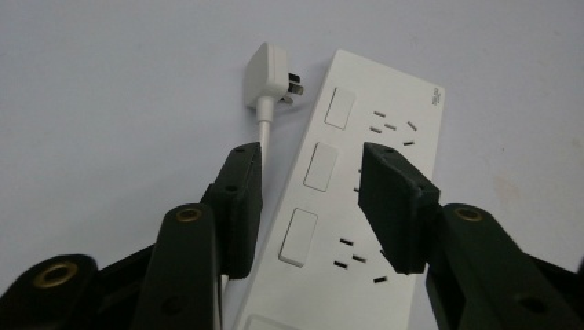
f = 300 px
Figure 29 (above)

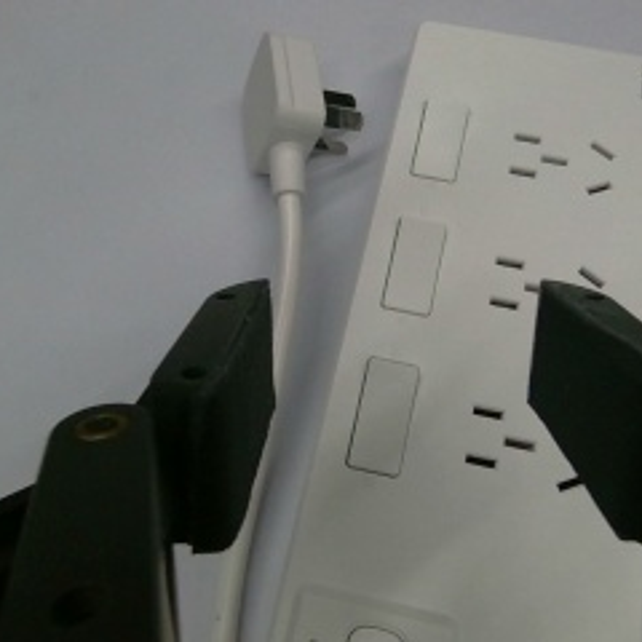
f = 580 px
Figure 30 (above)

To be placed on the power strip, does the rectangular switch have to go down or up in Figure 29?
down
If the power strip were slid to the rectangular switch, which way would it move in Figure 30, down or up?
up
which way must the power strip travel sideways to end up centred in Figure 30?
left
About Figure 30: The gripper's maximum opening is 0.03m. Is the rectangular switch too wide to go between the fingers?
no
